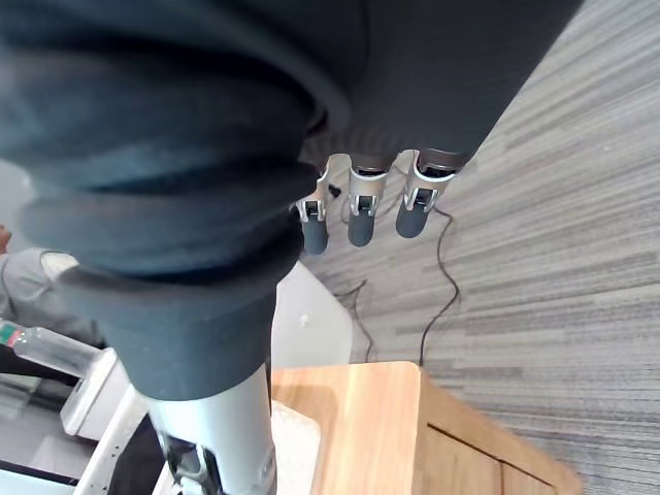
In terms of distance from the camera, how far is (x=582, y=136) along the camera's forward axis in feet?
2.569

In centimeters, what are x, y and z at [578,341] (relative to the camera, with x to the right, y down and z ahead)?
(50.3, 16.0, 61.3)

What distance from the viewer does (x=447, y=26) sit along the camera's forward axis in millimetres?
47

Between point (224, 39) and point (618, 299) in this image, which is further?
point (618, 299)

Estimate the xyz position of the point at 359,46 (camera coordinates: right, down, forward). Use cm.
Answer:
(0.6, -3.3, 4.8)

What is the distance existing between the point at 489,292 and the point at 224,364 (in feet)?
2.758

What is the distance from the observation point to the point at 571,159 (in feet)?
2.547

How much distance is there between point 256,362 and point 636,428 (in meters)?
0.745

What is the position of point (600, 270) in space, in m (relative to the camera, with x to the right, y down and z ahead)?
(0.569, 0.020, 0.635)

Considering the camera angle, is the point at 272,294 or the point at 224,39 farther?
the point at 272,294

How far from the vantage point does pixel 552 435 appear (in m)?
0.586

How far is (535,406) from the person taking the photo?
0.620 m

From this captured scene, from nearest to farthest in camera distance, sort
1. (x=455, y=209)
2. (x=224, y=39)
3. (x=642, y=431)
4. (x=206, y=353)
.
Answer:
(x=224, y=39)
(x=206, y=353)
(x=642, y=431)
(x=455, y=209)

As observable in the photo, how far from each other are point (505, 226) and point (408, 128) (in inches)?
34.59

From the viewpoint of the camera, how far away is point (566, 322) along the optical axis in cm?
64.0

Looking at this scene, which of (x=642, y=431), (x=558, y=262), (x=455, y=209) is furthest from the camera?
(x=455, y=209)

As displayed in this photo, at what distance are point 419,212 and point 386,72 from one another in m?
0.106

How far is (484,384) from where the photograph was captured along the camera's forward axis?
0.703 metres

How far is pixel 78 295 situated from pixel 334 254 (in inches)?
47.19

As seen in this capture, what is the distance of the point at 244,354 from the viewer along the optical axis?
65 millimetres

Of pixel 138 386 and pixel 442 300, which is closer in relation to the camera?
pixel 138 386

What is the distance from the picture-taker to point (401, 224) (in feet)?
0.563

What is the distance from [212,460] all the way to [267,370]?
22 mm
